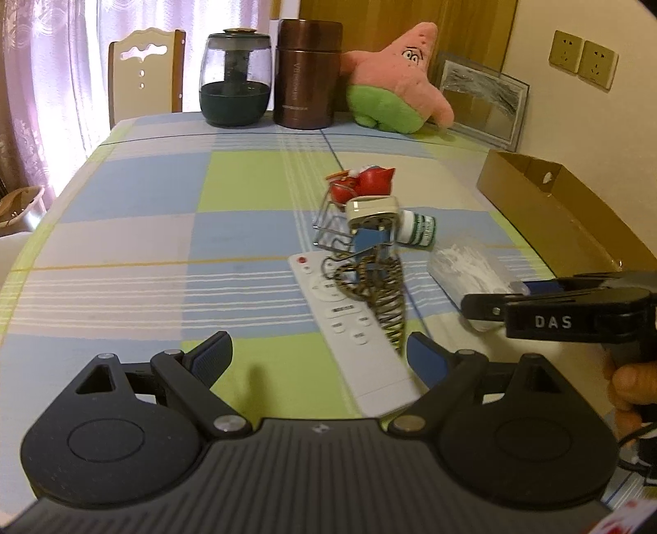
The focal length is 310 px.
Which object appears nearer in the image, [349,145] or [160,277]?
[160,277]

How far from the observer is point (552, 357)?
20.1 centimetres

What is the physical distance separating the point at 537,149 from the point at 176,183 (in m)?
0.690

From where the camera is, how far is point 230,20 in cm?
97.2

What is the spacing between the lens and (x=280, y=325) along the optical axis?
208 millimetres

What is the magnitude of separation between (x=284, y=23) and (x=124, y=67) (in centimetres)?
91.9

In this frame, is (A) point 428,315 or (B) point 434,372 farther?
(A) point 428,315

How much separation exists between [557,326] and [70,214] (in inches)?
17.34

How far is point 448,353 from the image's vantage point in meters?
0.105

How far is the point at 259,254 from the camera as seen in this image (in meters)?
0.256

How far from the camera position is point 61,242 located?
0.759 ft

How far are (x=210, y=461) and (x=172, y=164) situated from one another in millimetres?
390

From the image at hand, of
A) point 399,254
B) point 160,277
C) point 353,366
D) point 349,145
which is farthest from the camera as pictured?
point 349,145

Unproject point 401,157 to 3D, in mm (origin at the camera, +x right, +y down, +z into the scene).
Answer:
(124, -157, 440)

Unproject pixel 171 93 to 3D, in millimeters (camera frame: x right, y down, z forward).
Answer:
(-533, -598, 888)

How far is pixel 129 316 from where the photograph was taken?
192mm

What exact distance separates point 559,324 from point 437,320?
0.111 metres

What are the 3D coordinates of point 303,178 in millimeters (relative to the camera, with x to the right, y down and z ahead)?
(-20, -98, 360)

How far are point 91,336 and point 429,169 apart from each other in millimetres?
457

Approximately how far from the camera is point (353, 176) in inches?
11.74

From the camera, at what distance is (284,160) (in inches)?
15.31

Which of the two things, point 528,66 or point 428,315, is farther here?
point 528,66

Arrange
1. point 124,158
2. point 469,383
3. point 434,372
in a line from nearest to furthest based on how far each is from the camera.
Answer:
point 469,383
point 434,372
point 124,158
